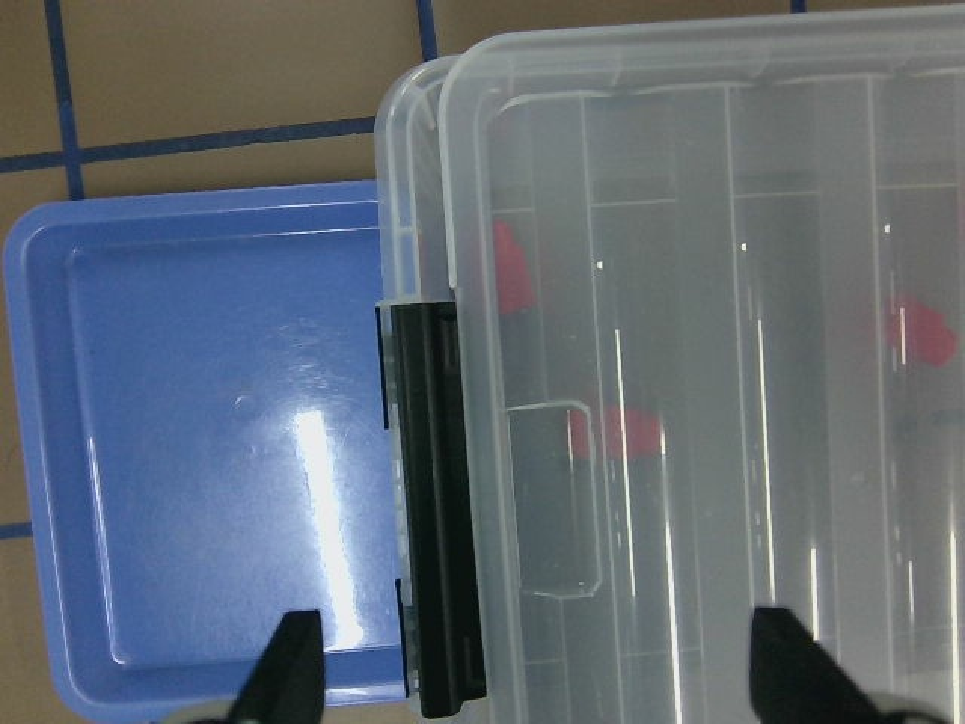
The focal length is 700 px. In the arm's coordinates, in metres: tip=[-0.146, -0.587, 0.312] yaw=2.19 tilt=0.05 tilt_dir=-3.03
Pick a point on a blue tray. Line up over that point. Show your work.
Blue tray: pixel (192, 331)
Spot straight below the gripper: (493, 423)
Gap right in the picture: about -0.198 m
Gap up in the picture: about 0.063 m
Picture right, in the arm's axes = (cos(yaw), sin(yaw)) = (cos(2.19), sin(2.19)) = (-0.580, 0.814)
Picture up, in the arm's axes = (-sin(yaw), cos(yaw)) = (-0.814, -0.580)
Move = gap right * picture right + gap up * picture up = -0.198 * (-0.580, 0.814) + 0.063 * (-0.814, -0.580) = (0.064, -0.198) m
New position = tip + move = (-0.146, -0.587) + (0.064, -0.198) = (-0.082, -0.785) m
Distance to move = sqrt(0.064^2 + (-0.198)^2) = 0.208 m
Already lined up (within 0.02 m)? 0.208 >= 0.02, so no
